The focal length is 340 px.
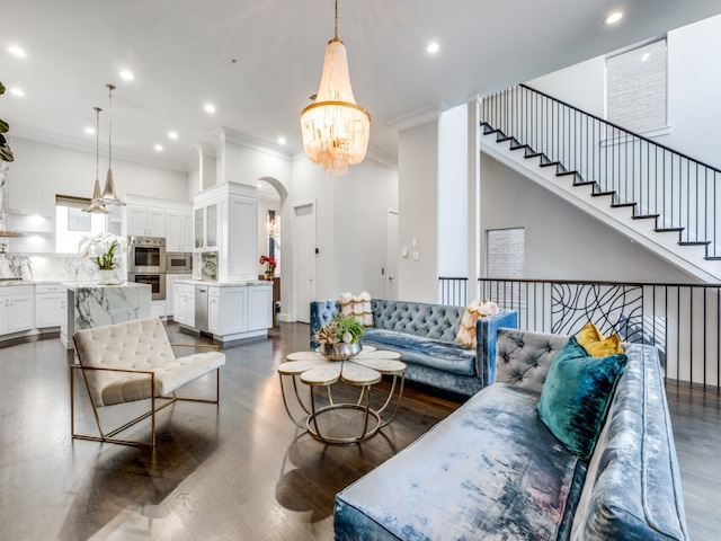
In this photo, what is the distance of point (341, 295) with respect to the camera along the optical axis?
443 cm

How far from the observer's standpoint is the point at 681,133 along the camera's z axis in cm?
511

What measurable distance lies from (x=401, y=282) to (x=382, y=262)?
1970 millimetres

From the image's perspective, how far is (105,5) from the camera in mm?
3107

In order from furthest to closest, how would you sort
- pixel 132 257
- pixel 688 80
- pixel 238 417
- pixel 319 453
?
pixel 132 257 > pixel 688 80 > pixel 238 417 > pixel 319 453

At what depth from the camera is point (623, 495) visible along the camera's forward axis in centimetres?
62

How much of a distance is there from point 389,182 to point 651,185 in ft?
14.7

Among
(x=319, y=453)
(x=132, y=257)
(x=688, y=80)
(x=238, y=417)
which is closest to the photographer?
(x=319, y=453)

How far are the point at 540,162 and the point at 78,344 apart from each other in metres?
6.49

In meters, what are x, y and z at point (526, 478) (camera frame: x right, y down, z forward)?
(0.62, 0.78, 1.26)

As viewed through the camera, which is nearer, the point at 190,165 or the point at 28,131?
the point at 28,131

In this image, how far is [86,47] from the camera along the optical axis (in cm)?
377

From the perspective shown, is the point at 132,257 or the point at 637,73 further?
the point at 132,257

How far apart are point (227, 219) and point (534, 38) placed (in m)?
4.84

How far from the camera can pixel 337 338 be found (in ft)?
8.34

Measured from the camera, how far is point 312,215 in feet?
22.1

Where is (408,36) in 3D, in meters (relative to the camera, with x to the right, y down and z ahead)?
(0.50, -2.42, 3.51)

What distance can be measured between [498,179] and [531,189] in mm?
671

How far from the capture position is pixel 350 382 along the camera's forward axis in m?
2.12

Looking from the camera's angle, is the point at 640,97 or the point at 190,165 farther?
the point at 190,165

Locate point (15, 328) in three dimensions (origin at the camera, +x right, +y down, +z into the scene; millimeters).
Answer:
(-5391, 906, 5277)

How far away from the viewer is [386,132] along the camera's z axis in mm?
5984

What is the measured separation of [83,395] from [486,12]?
5231mm
